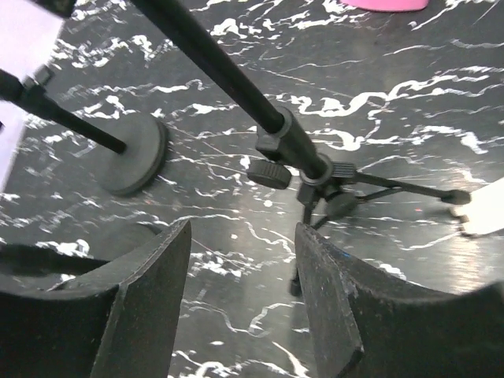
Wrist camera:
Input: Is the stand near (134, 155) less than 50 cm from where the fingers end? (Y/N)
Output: Y
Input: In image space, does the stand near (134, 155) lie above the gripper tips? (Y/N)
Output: Y
